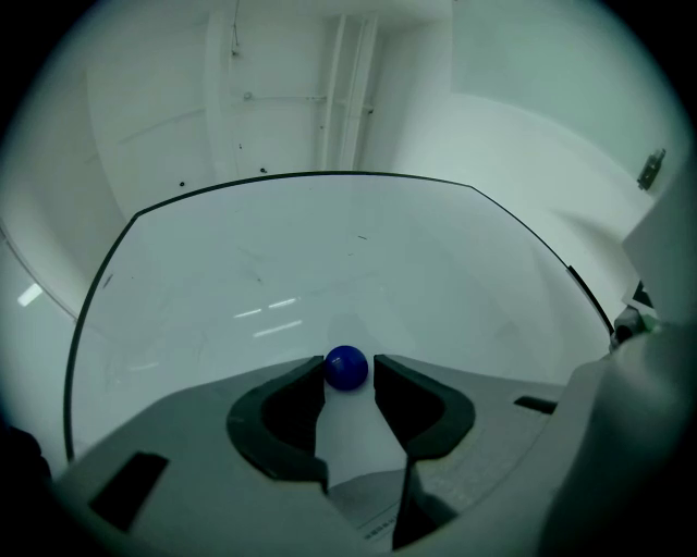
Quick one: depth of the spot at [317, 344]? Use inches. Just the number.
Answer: 4.5
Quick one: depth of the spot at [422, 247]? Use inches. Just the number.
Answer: 8.2
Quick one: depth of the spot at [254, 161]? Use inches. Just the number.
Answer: 61.6
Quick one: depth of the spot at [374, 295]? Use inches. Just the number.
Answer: 5.8
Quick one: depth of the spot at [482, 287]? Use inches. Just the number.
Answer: 7.0
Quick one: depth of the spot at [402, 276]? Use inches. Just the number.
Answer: 6.6
